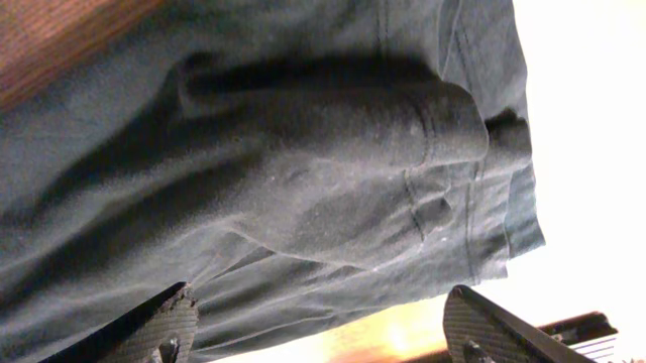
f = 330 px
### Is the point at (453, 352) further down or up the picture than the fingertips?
In the picture, the point at (453, 352) appears further down.

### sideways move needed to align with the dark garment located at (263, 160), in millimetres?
Roughly 22 mm left for the dark garment.

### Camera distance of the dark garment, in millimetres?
Approximately 130 mm.

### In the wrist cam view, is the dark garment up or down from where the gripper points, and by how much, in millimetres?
Approximately 24 mm up.

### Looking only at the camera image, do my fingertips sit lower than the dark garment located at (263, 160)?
Yes.

